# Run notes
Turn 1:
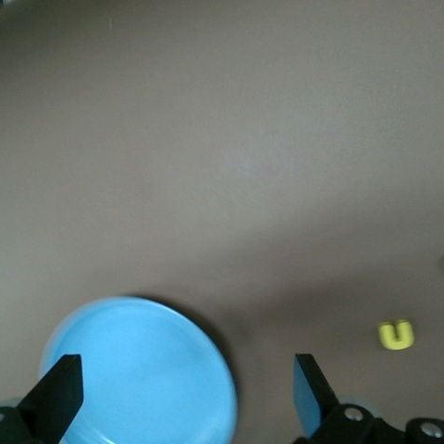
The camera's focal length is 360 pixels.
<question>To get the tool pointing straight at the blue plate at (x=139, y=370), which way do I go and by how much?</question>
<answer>Left 6.4cm, then down 10.3cm.</answer>
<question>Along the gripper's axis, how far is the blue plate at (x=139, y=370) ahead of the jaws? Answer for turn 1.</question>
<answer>19.2cm.</answer>
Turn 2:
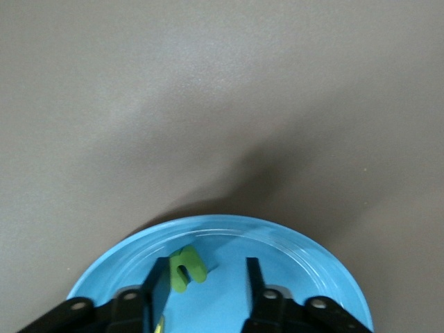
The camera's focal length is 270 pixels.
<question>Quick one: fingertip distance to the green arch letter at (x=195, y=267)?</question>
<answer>0.8cm.</answer>
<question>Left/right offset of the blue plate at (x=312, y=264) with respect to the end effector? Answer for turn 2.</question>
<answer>Right 6.5cm.</answer>
